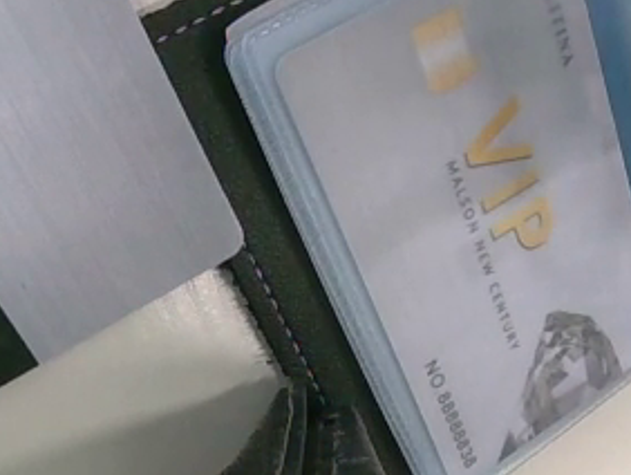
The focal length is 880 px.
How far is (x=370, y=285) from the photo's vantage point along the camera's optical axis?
14.0 cm

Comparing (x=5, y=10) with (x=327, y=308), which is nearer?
(x=5, y=10)

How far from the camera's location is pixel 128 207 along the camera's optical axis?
0.426ft

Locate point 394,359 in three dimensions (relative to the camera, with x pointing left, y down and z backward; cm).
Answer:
(-1.3, 2.0, -14.5)

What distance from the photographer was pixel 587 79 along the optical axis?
0.15 metres

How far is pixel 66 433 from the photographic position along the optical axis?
0.437ft

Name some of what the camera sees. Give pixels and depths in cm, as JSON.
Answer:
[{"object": "white VIP card", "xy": [468, 218], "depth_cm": 14.6}]

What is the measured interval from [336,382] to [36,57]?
0.07m

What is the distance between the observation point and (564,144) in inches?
5.97

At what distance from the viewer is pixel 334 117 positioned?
0.13 metres

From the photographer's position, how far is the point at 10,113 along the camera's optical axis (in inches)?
4.79

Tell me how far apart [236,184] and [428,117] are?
0.03 m

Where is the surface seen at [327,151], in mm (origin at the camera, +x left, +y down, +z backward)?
(-2, -13, -132)

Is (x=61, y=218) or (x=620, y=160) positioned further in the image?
(x=620, y=160)

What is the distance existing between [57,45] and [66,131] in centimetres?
1.1

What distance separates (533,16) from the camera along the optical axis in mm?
144
